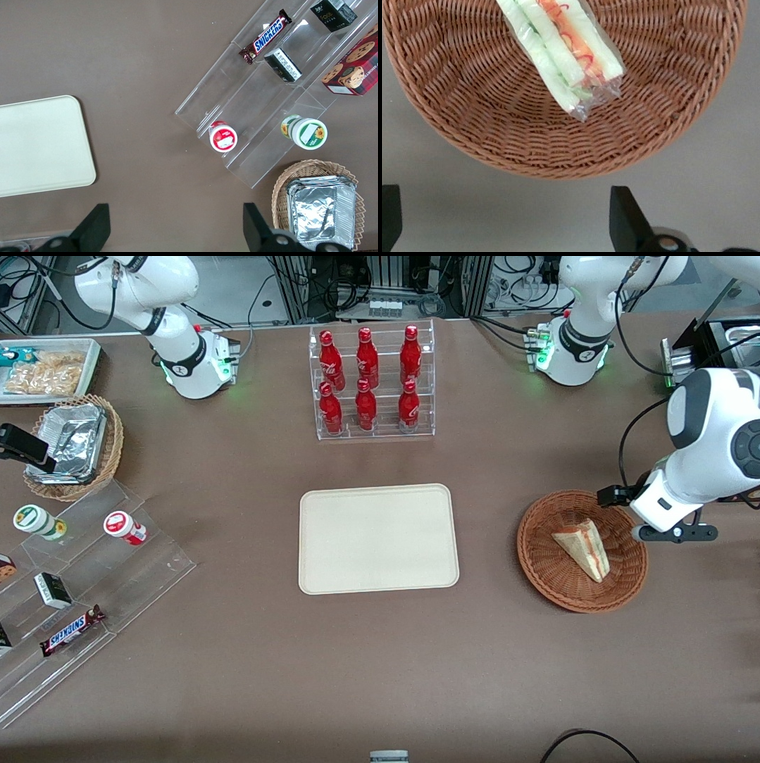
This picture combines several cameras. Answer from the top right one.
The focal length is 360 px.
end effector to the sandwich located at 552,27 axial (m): 0.09
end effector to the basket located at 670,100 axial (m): 0.16
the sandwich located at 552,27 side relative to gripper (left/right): right
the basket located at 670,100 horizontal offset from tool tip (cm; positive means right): +14
